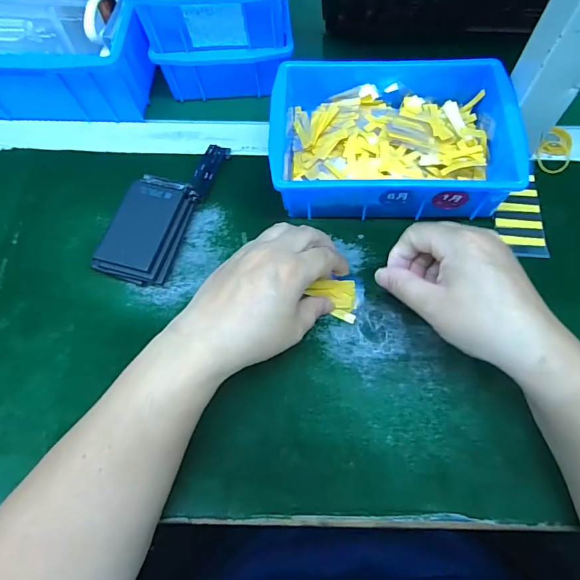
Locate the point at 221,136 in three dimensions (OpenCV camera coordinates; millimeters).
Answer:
(-67, -155, 421)

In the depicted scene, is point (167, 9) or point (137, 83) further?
point (137, 83)

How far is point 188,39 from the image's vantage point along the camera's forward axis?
0.37 metres

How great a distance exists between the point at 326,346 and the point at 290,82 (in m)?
0.24

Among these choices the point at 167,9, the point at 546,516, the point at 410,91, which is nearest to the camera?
the point at 546,516

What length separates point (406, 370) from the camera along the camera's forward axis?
332 millimetres

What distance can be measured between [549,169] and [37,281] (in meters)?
0.47

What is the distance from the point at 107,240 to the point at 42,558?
208 mm

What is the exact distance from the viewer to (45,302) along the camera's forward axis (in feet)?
1.20

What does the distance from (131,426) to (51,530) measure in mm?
58

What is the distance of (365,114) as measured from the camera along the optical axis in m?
0.39

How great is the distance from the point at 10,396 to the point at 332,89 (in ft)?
1.21

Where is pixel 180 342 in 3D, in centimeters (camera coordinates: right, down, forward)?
(-6.5, 3.0, 27.3)

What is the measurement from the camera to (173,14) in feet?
1.12

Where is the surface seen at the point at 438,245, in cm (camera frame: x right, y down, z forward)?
(9.3, -2.8, 26.1)

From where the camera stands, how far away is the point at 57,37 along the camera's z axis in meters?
0.40

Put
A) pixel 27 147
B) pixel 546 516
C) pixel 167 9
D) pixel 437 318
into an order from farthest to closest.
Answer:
pixel 27 147 → pixel 167 9 → pixel 546 516 → pixel 437 318

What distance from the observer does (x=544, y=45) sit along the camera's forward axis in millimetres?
286

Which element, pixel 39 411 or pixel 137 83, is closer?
pixel 39 411

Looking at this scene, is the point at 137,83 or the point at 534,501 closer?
the point at 534,501

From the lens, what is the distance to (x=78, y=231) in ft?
1.27

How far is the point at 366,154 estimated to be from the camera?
1.197 feet

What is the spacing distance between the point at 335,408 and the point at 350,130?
233 mm
